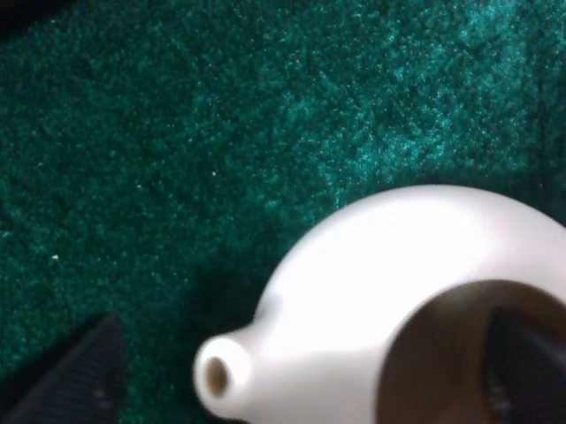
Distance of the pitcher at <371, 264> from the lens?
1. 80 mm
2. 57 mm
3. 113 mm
3.
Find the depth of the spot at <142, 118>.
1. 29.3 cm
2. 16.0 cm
2.
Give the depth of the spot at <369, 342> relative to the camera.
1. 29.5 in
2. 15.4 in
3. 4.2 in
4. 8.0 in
3.
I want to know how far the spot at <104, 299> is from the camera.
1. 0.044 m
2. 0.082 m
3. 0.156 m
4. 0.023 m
3.
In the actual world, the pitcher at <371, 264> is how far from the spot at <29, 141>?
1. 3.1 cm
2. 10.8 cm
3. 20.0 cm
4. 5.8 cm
2.
